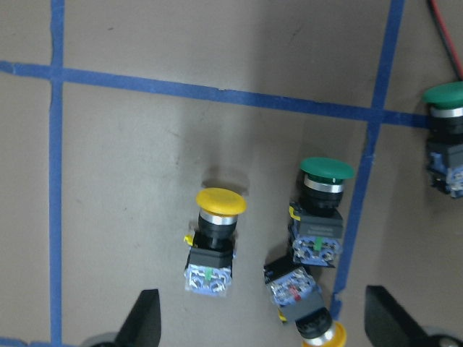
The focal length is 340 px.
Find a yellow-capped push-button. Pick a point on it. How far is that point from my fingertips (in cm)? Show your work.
Where the fingertips would meet: at (259, 295), depth ≈ 16.0 cm
Yellow-capped push-button: at (219, 202), depth ≈ 24.2 cm
Forward = object depth − fingertip depth = 24.2 − 16.0 = 8.2 cm
Right of the fingertips ≈ -2.2 cm
Down from the fingertips ≈ -3.8 cm
Total distance = √(forward² + right² + down²) = √(8.2² + (-2.2)² + (-3.8)²) = 9.3 cm
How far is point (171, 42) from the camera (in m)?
0.241
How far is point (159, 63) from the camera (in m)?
0.245
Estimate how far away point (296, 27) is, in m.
0.240
